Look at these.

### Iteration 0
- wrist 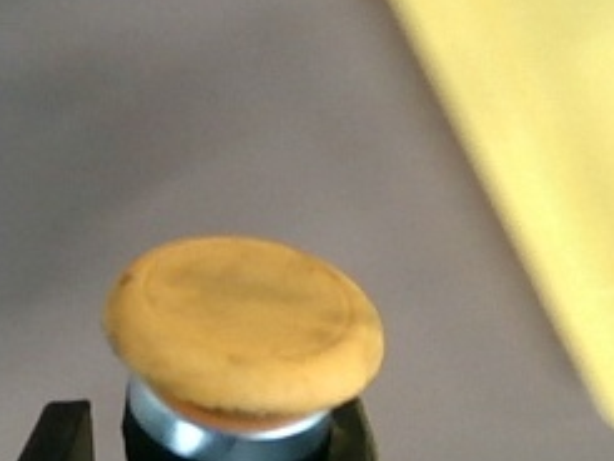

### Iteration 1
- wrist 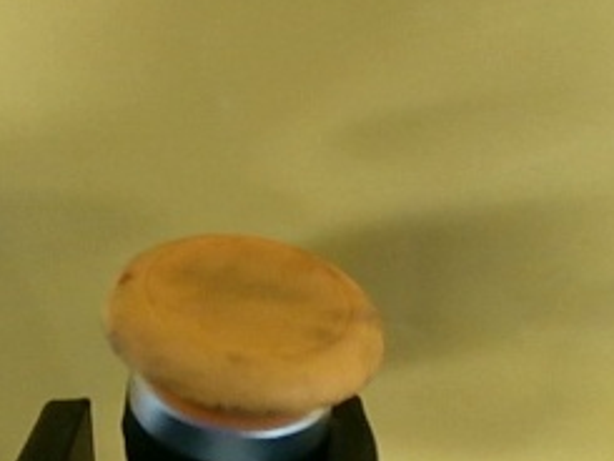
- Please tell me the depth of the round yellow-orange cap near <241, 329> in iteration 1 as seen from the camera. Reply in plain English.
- The camera sees the round yellow-orange cap near <241, 329> in iteration 1 at a depth of 131 millimeters.
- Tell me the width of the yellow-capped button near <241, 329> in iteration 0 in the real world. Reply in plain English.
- For the yellow-capped button near <241, 329> in iteration 0, the width is 38 millimeters.
